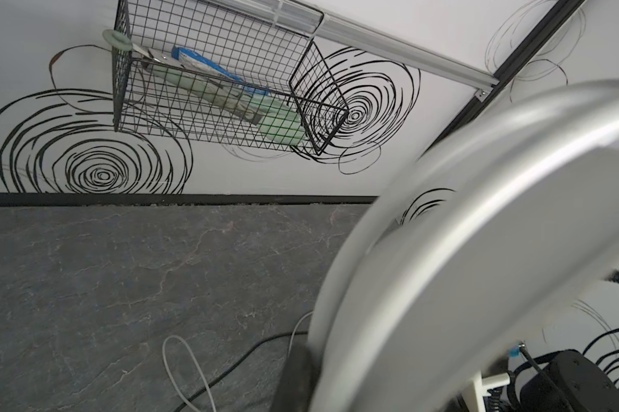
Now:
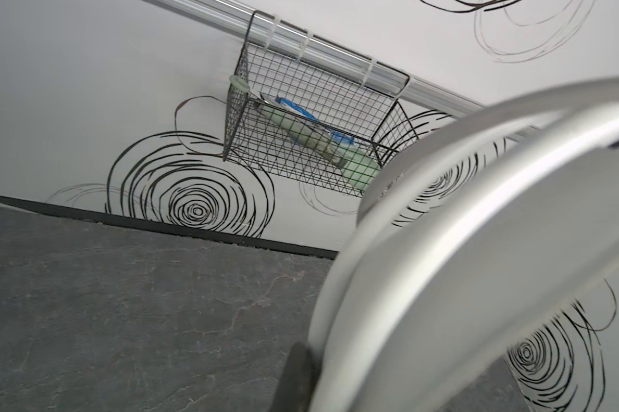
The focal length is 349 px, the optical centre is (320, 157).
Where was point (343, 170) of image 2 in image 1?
[259, 126]
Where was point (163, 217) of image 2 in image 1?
[62, 187]
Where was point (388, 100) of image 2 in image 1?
[303, 40]
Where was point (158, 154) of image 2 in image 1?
[37, 118]
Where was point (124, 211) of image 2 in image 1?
[9, 187]
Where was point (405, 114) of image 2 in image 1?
[321, 53]
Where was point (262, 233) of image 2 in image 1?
[183, 188]
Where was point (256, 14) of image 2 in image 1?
out of view
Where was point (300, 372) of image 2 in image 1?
on the gripper
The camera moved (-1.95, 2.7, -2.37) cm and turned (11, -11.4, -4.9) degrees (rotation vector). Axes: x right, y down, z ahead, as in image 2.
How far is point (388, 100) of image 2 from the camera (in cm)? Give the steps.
Same point in image 1: (303, 40)
Lens distortion: small, but non-square pixels can throw off triangulation
Estimated depth ≈ 58.0 cm
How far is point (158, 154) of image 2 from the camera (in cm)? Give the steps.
Same point in image 1: (37, 118)
Lens distortion: small
Corrected for the turn = (37, 118) rotated by (-11, 11.4, 4.9) degrees = (140, 168)
Disparity in x = 140 − 158 = -18 px
Pixels from centre = 140 − 320 = -180 px
Depth = (focal length × move right − pixels from centre × move ahead) / disparity = (349 × (-1.95) − (-180) × (-2.37)) / (-18) = (-680.55 − 426.6) / (-18) = -1107.15 / (-18) = 61.5 cm
